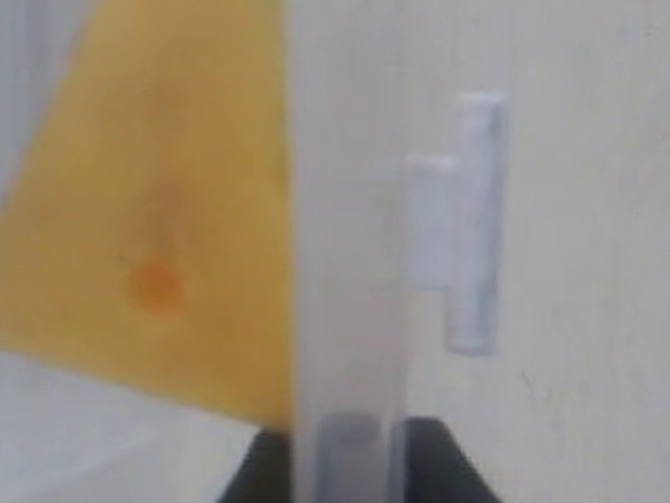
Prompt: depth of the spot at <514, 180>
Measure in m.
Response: approx. 0.280 metres

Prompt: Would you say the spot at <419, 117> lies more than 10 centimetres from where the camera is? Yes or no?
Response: yes

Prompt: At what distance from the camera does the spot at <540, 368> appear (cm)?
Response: approx. 28.1 centimetres

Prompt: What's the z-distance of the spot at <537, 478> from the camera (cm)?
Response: approx. 28.5 centimetres

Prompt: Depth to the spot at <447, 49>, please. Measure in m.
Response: approx. 0.285 metres

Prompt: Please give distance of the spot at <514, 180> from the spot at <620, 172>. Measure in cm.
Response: approx. 2.8 centimetres

